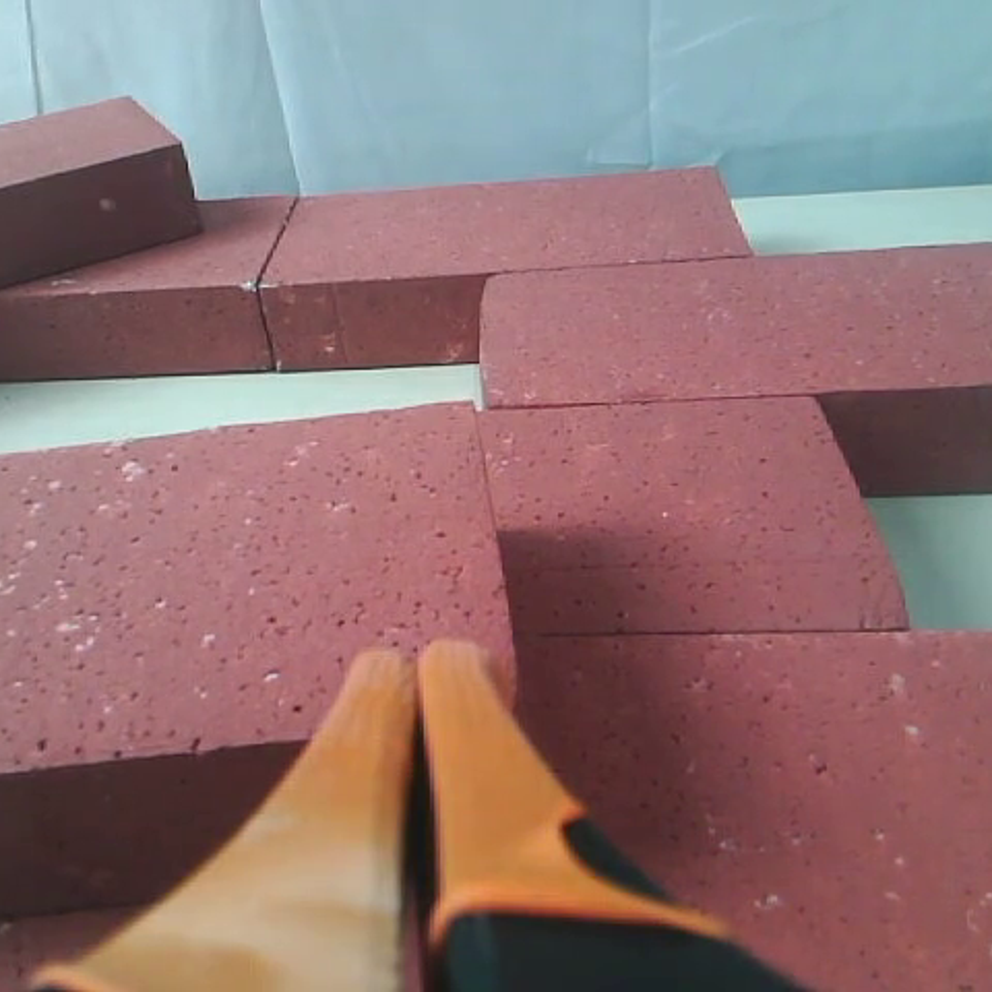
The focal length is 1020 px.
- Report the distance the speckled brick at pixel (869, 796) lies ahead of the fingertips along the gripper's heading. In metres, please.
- 0.097 metres
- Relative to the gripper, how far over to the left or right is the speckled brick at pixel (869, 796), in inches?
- right by 4.2 inches
